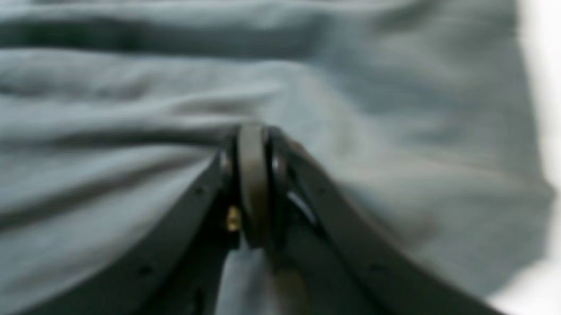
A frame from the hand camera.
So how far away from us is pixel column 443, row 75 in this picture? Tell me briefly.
Pixel column 443, row 75 sits 5.2 inches from the camera.
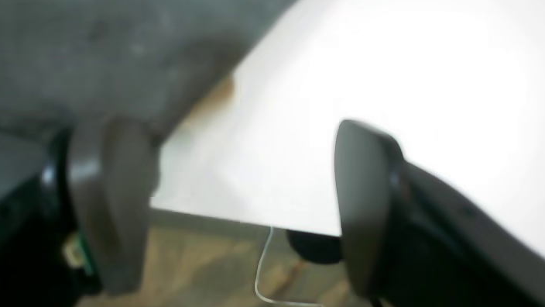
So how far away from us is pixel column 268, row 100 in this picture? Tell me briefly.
Pixel column 268, row 100 sits 5.6 inches from the camera.
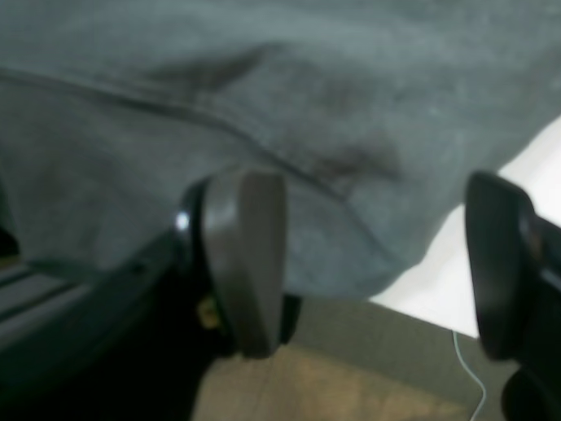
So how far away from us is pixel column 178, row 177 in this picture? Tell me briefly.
Pixel column 178, row 177 sits 7.0 inches from the camera.
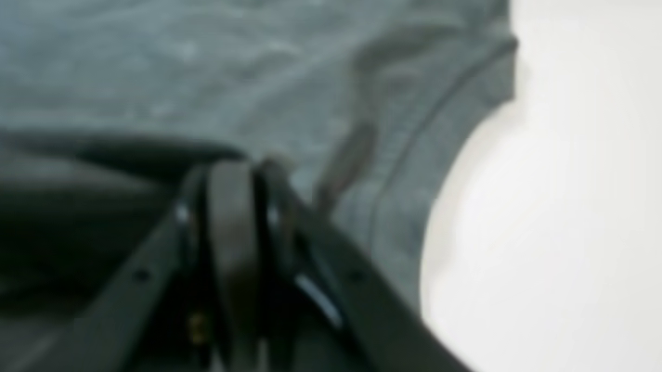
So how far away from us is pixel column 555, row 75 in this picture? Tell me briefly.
Pixel column 555, row 75 sits 9.0 inches from the camera.
